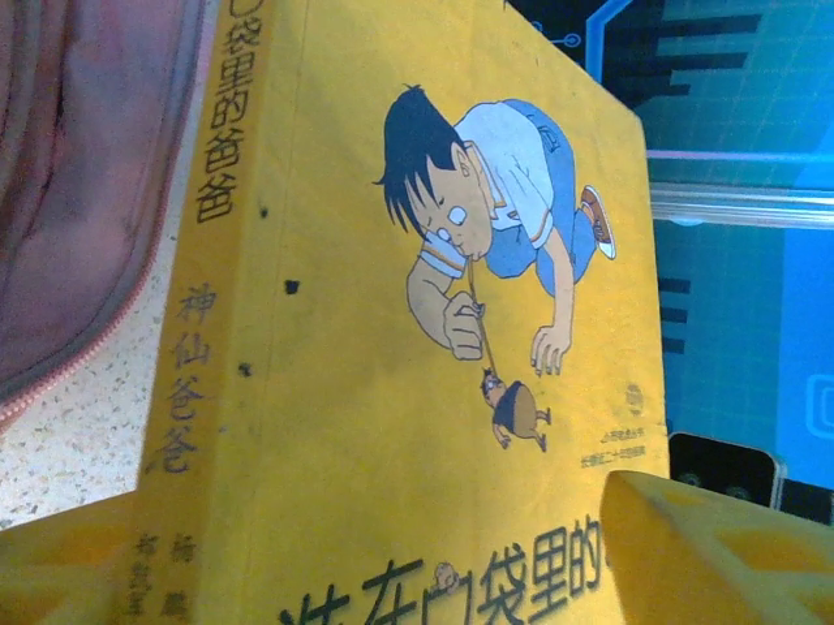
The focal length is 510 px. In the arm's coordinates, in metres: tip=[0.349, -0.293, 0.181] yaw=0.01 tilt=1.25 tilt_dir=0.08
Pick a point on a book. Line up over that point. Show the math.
Book: pixel (365, 391)
Spot straight below the gripper: (423, 498)
Error right in the image ≈ -0.008 m
Error up in the image ≈ 0.027 m
Image right, in the arm's axes = (cos(yaw), sin(yaw)) = (cos(0.01), sin(0.01)) = (1.000, 0.010)
Image up, in the arm's axes = (-sin(yaw), cos(yaw)) = (-0.010, 1.000)
Move = error right × image right + error up × image up = -0.008 × (1.000, 0.010) + 0.027 × (-0.010, 1.000) = (-0.008, 0.027) m
Target = tip + move = (0.349, -0.293) + (-0.008, 0.027) = (0.341, -0.266) m
Distance to move = √((-0.008)² + 0.027²) = 0.028 m
Already lined up (within 0.02 m)? 0.028 ≥ 0.02, so no
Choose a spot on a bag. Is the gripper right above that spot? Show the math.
Bag: pixel (78, 194)
Spot straight below the gripper: (423, 498)
Error right in the image ≈ 0.036 m (measured in the arm's xy plane; from this camera angle, the point appears left of the landing spot)
Error up in the image ≈ 0.044 m
Image right, in the arm's axes = (cos(yaw), sin(yaw)) = (cos(0.01), sin(0.01)) = (1.000, 0.010)
Image up, in the arm's axes = (-sin(yaw), cos(yaw)) = (-0.010, 1.000)
Move = error right × image right + error up × image up = 0.036 × (1.000, 0.010) + 0.044 × (-0.010, 1.000) = (0.036, 0.044) m
Target = tip + move = (0.349, -0.293) + (0.036, 0.044) = (0.385, -0.249) m
Distance to move = √(0.036² + 0.044²) = 0.057 m
Lined up (within 0.02 m)? 0.057 ≥ 0.02, so no
